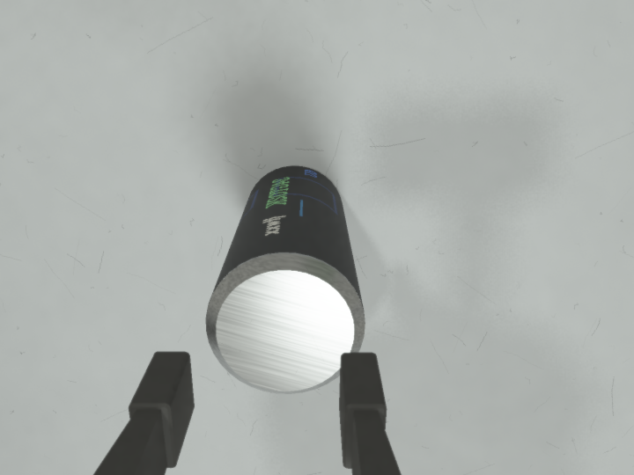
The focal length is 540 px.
With respect to the gripper tips, the lateral displacement of the can @ (287, 287) is 0.1 inches right.
For the jaws to reach the point at (326, 474), they need to travel 0.7 inches right, 8.2 inches down and 7.1 inches forward.
The can @ (287, 287) lies ahead of the gripper tips, along the gripper axis, by 2.0 inches.
To touch the point at (150, 172), the robot must shift its gripper 3.1 inches left, 0.0 inches up and 7.3 inches forward.
